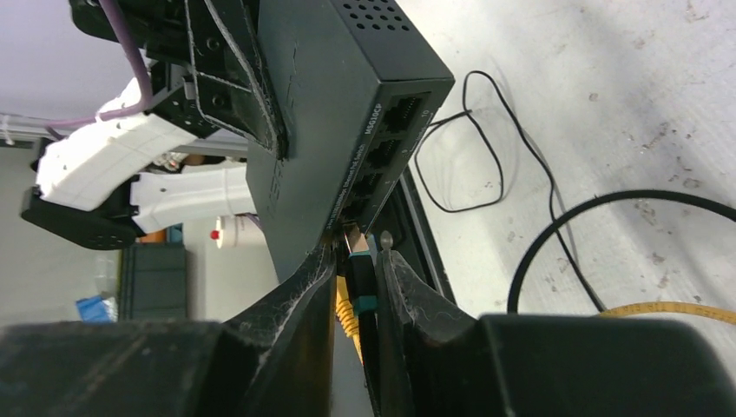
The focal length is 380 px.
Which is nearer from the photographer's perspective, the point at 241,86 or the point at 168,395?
the point at 168,395

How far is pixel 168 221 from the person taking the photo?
474mm

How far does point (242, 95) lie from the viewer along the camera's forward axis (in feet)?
0.631

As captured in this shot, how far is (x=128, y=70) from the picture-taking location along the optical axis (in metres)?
0.609

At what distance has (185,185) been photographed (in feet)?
1.550

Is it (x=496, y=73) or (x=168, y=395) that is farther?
(x=496, y=73)

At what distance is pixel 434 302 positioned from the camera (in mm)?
89

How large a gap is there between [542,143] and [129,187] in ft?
1.518

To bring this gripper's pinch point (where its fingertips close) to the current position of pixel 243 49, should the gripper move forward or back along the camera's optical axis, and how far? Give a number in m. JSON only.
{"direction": "forward", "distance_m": 0.020}

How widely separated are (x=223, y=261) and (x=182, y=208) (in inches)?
83.16

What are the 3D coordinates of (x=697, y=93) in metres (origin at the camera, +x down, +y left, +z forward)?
(-0.077, -0.222, 0.249)

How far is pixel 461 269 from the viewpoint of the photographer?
0.440 meters

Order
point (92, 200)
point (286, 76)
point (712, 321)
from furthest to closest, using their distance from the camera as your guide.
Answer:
point (92, 200), point (712, 321), point (286, 76)

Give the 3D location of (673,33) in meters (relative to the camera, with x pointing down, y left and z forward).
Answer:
(-0.123, -0.217, 0.262)

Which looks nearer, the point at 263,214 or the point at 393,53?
the point at 393,53

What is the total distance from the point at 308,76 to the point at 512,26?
33.2 cm

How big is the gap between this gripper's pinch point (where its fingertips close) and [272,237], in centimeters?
8.0

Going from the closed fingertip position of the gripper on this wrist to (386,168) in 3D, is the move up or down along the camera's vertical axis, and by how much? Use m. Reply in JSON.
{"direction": "up", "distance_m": 0.031}

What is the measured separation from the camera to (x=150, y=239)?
2.341 metres

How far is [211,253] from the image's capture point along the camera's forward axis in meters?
2.425

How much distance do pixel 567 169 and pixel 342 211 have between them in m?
0.269

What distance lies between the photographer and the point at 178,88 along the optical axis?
296 mm

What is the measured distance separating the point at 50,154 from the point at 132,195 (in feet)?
0.298

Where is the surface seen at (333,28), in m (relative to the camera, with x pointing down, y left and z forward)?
(-0.053, 0.009, 0.110)

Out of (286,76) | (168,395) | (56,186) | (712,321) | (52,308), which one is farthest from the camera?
(52,308)

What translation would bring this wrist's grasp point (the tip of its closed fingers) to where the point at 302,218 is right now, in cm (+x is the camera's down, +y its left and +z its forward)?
(-1.4, 2.4, 1.3)

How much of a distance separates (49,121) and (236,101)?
26.60 inches
